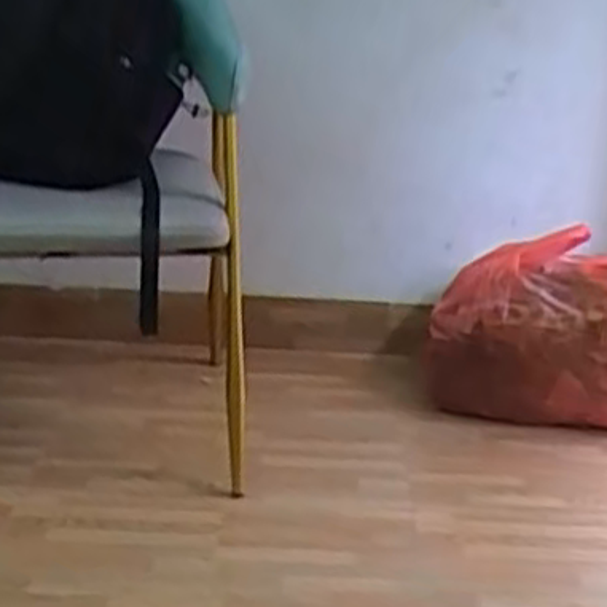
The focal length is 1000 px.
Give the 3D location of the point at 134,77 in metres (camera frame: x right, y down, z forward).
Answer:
(-0.232, -0.310, 1.411)

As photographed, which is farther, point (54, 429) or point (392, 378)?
point (392, 378)

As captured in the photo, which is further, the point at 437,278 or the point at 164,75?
the point at 437,278

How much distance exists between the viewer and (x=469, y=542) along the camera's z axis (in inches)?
55.54

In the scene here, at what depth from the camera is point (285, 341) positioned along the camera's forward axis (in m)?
1.957

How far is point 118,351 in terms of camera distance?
193.7cm

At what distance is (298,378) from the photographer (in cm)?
187.5

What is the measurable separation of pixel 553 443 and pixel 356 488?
39.4cm

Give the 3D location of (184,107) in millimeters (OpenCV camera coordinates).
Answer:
(-180, -294, 1542)

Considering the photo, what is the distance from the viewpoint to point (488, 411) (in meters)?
1.786

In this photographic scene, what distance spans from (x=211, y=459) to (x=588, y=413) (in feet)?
2.167

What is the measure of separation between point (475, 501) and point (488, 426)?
281 millimetres

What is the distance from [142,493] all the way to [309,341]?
59.3cm

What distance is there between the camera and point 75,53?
1473 mm

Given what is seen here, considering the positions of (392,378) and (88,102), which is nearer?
(88,102)

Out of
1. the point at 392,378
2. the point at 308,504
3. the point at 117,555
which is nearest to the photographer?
the point at 117,555

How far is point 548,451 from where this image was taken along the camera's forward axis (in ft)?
5.504

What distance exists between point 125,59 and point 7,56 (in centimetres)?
20.5

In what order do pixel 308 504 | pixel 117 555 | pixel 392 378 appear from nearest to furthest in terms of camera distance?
pixel 117 555, pixel 308 504, pixel 392 378

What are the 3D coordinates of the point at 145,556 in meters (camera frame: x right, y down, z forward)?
(-0.214, 0.343, 1.345)

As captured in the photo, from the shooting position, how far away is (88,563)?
4.313ft

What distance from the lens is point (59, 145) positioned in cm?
144.2

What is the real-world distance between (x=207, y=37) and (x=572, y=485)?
2.897ft
